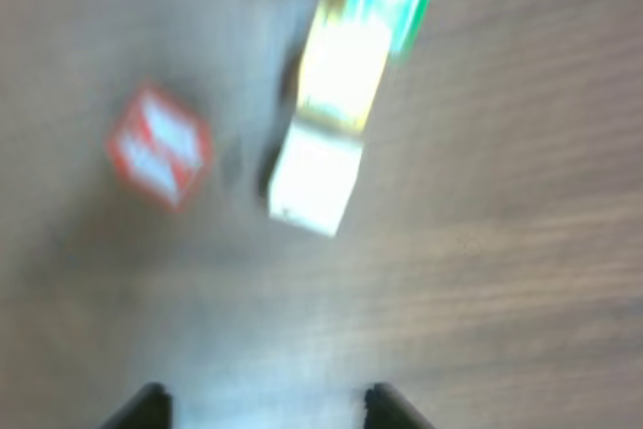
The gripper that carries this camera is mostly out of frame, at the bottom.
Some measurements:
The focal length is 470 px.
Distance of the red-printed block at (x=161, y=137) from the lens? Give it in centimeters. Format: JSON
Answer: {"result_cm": 16.9}
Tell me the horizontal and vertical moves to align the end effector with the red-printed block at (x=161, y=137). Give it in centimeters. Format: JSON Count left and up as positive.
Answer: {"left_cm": 3.5, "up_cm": 3.2}
